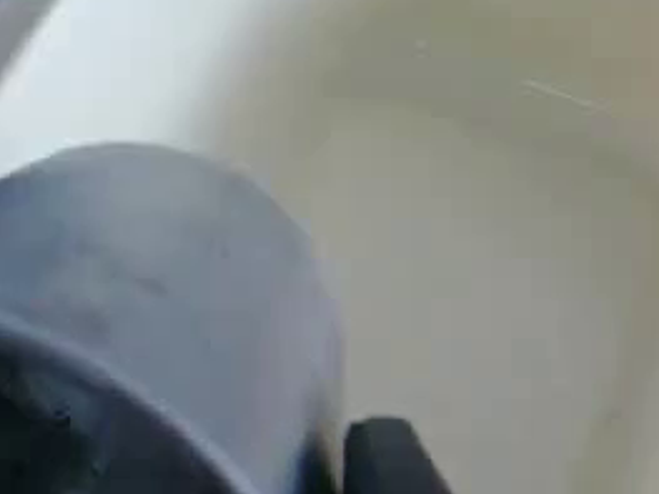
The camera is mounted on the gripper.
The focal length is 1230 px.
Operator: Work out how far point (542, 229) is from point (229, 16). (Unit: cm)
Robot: 12.0
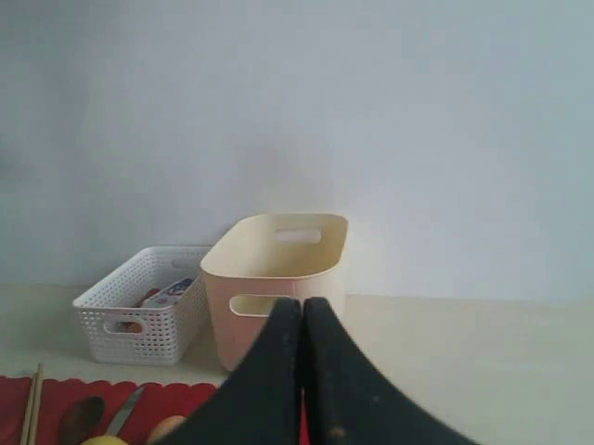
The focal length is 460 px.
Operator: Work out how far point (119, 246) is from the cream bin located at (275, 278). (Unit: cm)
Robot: 43.8
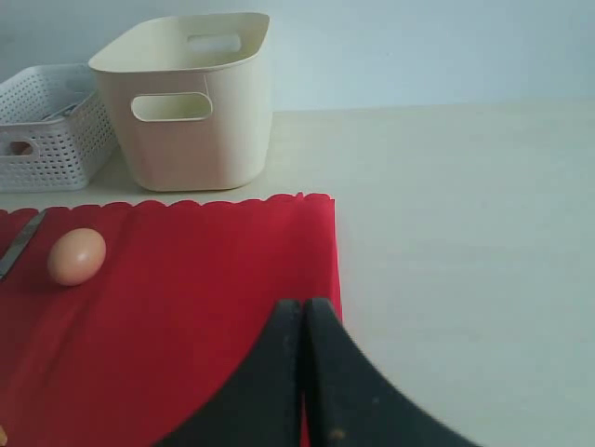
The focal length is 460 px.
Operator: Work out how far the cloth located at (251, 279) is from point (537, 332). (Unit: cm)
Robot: 22.1
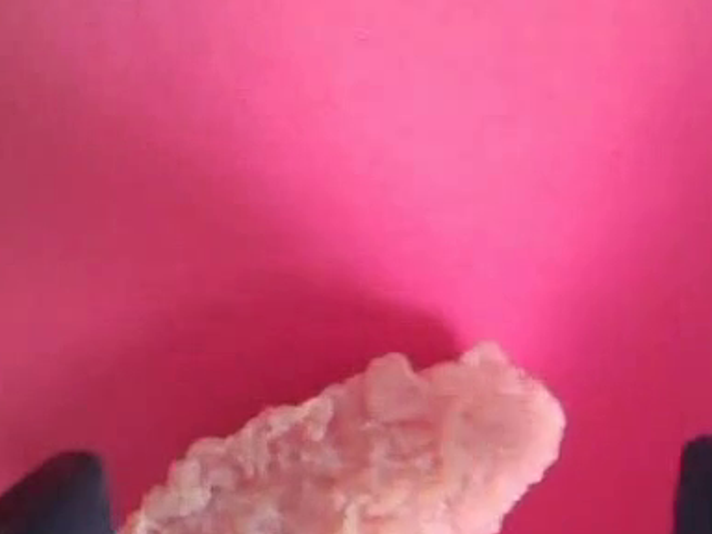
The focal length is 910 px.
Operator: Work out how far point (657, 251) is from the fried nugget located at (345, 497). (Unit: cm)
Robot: 6.2
